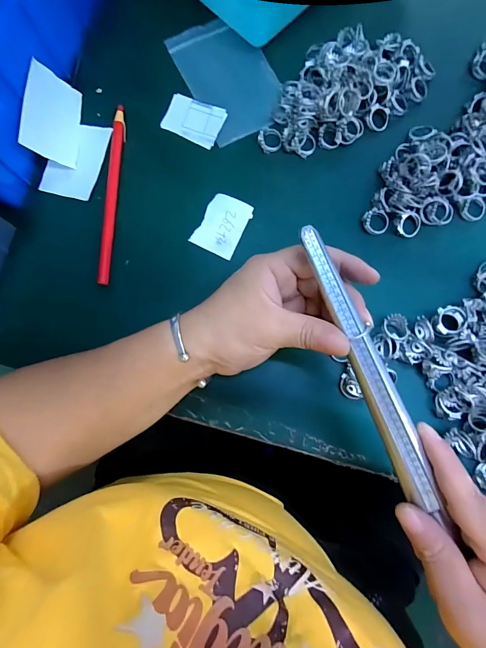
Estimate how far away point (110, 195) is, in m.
0.291
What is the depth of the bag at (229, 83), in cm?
30.9
